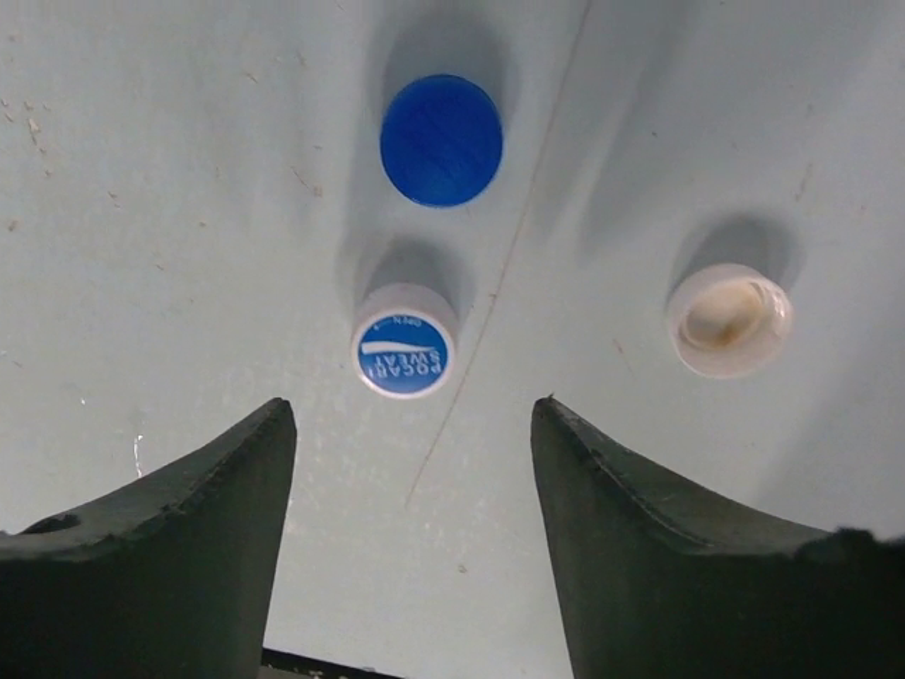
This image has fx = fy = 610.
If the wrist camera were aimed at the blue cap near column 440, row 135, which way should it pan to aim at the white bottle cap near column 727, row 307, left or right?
right
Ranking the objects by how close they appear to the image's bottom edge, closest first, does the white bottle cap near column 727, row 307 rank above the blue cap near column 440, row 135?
yes
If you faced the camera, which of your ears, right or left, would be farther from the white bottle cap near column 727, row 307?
right
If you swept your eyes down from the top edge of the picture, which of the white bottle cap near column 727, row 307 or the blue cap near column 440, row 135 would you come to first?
the blue cap
